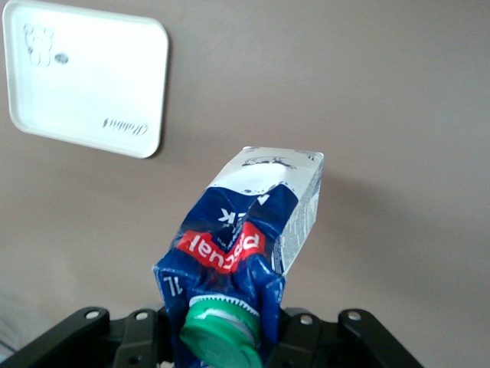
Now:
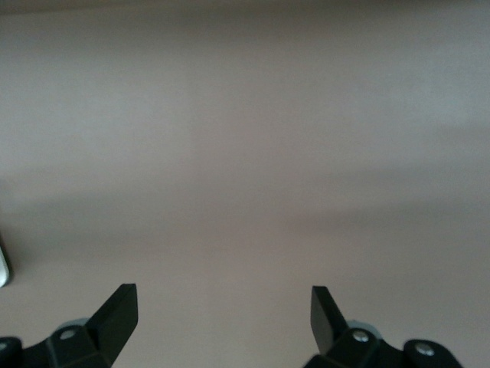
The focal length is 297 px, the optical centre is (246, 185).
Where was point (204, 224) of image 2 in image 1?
[407, 181]
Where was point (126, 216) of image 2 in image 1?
[318, 134]
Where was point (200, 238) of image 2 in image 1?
[391, 195]
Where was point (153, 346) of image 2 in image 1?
hidden
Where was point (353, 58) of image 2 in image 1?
out of view
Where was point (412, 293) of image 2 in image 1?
out of view
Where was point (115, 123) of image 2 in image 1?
[366, 13]
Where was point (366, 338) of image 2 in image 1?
on the gripper
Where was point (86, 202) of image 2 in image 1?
[279, 99]
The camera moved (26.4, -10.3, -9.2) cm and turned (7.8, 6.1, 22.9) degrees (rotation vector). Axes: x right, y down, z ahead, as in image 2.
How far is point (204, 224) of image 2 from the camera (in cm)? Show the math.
Match in image 1: (407, 181)
Lens distortion: small
Without the rotation = (407, 181) rotated by (-7.8, -6.1, -22.9) degrees = (363, 167)
Parallax in x = 363 - 204 = 159 px
Pixels from centre = 363 - 246 = 117 px
Depth = (focal length * move right - pixels from centre * move ahead) / parallax = (297 * 26.4 - 117 * (-9.2)) / 159 = (7840.8 - (-1076.4)) / 159 = 8917.2 / 159 = 56.1 cm
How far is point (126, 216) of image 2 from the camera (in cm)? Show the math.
Match in image 1: (318, 134)
Lens distortion: small
Without the rotation = (318, 134) rotated by (-7.8, -6.1, -22.9) degrees = (268, 157)
Parallax in x = 268 - 126 = 142 px
Pixels from centre = 268 - 246 = 22 px
Depth = (focal length * move right - pixels from centre * move ahead) / parallax = (297 * 26.4 - 22 * (-9.2)) / 142 = (7840.8 - (-202.4)) / 142 = 8043.2 / 142 = 56.6 cm
